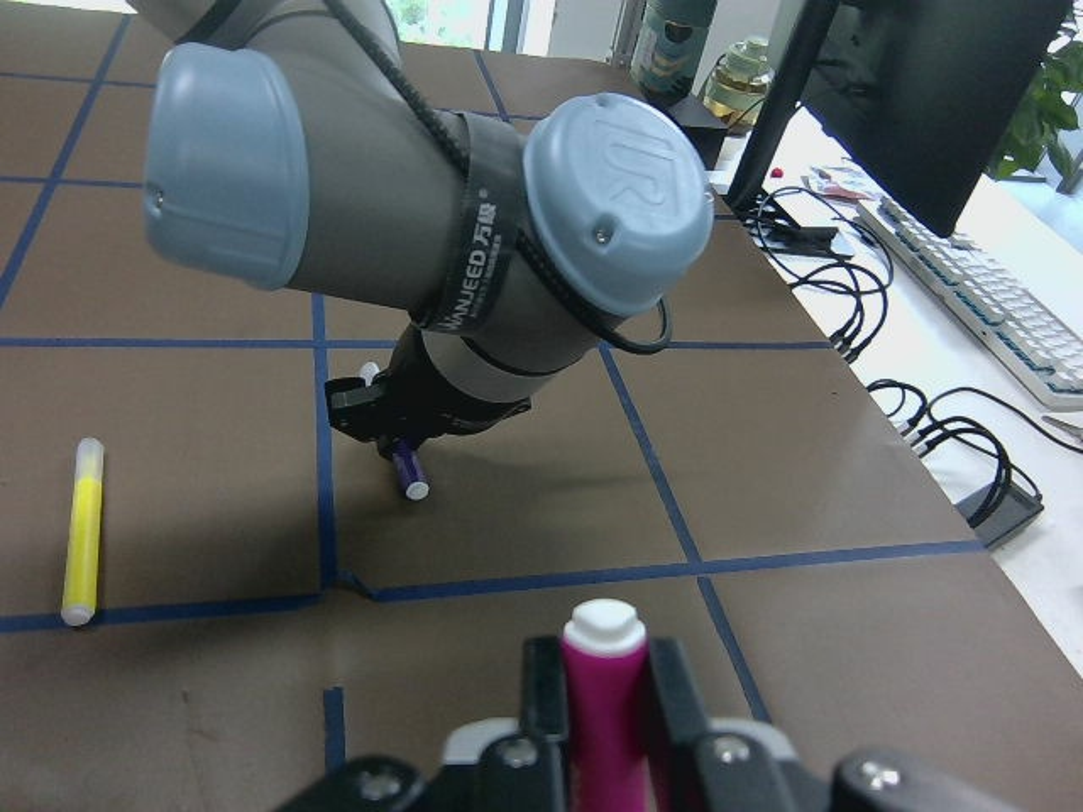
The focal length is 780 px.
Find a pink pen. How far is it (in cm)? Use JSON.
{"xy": [603, 643], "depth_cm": 13.9}
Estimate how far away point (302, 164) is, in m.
0.248
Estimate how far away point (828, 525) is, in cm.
57.9
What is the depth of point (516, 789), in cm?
10.5
